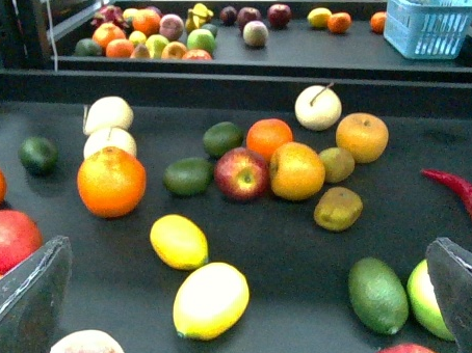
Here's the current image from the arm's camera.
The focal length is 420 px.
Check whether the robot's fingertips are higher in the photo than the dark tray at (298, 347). yes
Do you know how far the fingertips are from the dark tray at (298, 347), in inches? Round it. 15 in
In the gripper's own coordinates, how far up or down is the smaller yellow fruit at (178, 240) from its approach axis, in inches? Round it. 11 in down
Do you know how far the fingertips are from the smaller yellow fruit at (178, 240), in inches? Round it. 17 in
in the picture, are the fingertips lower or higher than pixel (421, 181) lower
